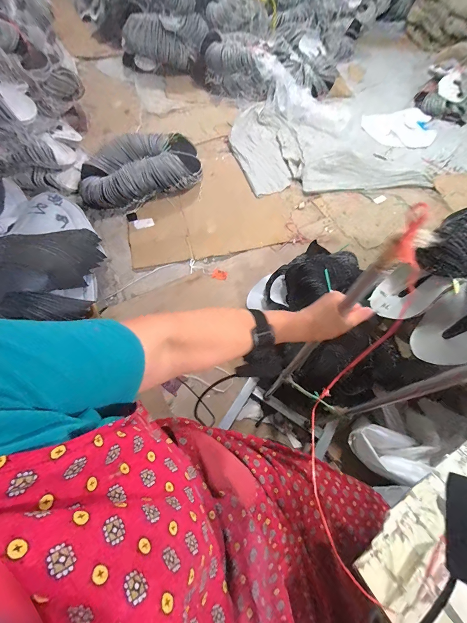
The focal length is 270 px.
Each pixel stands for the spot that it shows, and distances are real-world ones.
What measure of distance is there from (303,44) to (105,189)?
180.9cm

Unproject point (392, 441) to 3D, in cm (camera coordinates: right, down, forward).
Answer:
(49.3, 40.3, 84.4)

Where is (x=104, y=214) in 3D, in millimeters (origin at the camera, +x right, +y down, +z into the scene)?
(-661, -496, 1395)

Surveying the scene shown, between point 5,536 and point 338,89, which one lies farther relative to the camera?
point 338,89

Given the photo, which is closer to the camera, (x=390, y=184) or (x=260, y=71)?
(x=390, y=184)

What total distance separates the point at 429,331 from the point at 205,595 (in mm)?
846

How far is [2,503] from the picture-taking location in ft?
0.413

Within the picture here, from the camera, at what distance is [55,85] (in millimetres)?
1465

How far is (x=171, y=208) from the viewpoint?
1.443 m

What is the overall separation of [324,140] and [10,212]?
1.774 meters

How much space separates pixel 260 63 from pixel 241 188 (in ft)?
3.432

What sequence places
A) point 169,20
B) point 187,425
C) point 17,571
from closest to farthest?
point 17,571 → point 187,425 → point 169,20

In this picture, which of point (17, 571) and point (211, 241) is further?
point (211, 241)

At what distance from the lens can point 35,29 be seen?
170.8cm

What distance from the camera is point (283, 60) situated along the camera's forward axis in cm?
188.0

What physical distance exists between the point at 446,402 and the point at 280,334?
0.773 metres

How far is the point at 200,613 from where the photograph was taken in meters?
0.182

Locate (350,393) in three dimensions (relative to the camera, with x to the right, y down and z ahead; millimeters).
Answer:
(391, 273, 911)

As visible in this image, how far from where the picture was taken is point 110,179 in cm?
134.5

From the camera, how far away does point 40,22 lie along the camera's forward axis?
5.743 ft

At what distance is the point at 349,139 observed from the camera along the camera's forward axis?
173.1 centimetres

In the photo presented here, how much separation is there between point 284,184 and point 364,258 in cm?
63.1

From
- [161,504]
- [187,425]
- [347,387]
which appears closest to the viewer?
[161,504]
